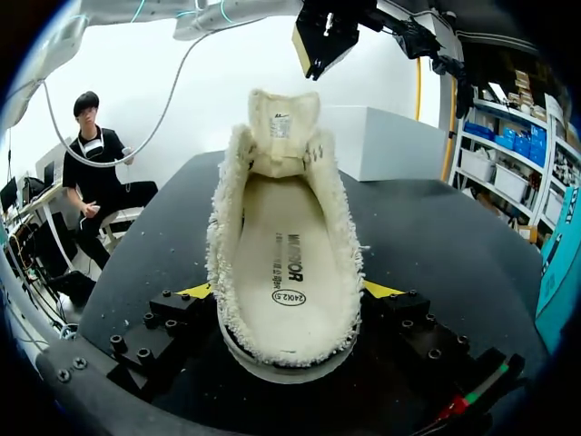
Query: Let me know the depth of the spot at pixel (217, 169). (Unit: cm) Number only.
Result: 39.9
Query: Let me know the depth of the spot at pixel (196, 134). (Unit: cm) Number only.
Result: 119.6
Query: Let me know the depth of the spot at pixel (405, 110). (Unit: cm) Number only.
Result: 138.6
